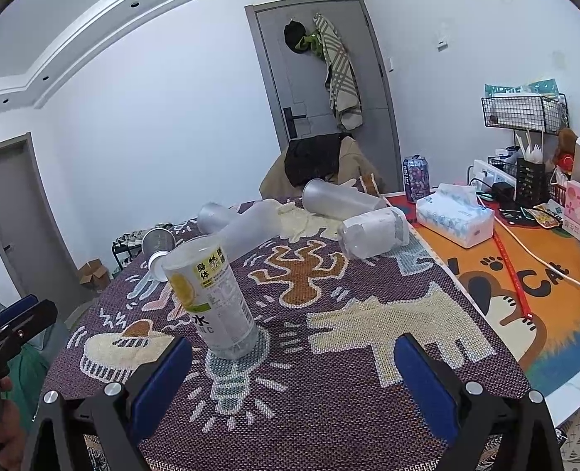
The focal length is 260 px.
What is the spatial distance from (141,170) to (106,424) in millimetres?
2301

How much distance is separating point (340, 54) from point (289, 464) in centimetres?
195.6

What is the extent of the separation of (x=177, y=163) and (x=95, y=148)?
37.58 inches

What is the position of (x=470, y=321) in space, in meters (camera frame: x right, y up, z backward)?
(0.193, -0.086, -0.210)

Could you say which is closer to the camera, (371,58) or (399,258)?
(399,258)

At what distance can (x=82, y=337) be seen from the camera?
324mm

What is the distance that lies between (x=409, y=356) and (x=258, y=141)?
1.903 m

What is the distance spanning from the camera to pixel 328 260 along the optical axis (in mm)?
418

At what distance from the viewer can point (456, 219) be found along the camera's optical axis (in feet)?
1.187

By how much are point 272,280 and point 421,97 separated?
1.434 metres

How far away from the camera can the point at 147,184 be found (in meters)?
1.937

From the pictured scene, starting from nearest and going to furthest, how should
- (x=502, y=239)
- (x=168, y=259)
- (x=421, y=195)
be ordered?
1. (x=168, y=259)
2. (x=502, y=239)
3. (x=421, y=195)

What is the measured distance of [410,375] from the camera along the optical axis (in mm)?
87

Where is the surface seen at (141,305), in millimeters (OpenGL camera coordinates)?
(-284, -126, -414)

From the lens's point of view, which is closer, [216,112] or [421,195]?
[421,195]

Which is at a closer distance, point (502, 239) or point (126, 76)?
point (502, 239)

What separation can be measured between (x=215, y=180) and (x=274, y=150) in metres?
0.520

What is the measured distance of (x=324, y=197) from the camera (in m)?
0.565

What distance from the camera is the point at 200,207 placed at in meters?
2.020

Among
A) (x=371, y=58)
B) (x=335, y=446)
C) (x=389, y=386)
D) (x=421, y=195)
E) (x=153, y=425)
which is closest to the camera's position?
(x=153, y=425)

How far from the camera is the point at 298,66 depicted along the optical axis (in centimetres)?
156.5

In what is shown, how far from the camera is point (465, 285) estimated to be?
0.933 ft

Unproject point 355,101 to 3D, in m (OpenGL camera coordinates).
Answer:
(0.433, 0.918, -1.531)
